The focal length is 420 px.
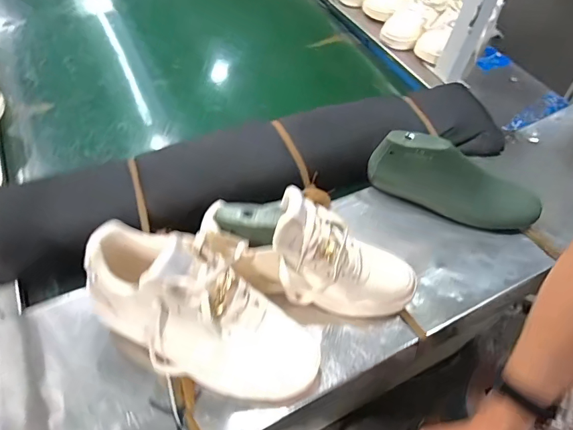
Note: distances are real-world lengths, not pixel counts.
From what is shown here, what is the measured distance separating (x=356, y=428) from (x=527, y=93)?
2.914ft

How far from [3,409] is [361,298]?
407 mm

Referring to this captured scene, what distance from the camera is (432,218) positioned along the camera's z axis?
63.6 cm

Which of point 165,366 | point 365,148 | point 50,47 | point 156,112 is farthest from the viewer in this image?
point 50,47

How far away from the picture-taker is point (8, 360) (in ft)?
1.564

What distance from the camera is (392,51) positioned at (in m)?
0.899

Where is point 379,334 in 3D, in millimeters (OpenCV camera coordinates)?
(113, 145, 506)

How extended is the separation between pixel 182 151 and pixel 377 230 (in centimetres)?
31.5

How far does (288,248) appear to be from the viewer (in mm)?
448

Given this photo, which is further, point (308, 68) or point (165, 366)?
point (308, 68)

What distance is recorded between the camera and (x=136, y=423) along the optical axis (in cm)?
43.9

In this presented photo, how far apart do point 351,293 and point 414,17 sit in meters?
0.670

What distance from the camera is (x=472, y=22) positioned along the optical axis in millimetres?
732

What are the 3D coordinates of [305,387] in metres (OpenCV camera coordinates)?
(0.021, 0.187, 0.451)

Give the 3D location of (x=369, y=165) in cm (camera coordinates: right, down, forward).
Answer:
(13.4, -7.9, 66.5)

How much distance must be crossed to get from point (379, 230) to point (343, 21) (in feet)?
2.013

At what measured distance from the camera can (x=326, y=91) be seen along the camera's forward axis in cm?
91.2

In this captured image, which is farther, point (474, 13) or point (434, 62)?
point (434, 62)

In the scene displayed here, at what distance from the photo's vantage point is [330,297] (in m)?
0.497

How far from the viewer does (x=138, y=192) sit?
1.893 feet

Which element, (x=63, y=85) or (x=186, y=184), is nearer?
(x=186, y=184)

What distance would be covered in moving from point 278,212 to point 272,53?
0.557 metres

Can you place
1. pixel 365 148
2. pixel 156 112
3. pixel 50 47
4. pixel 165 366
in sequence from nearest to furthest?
pixel 165 366 → pixel 365 148 → pixel 156 112 → pixel 50 47
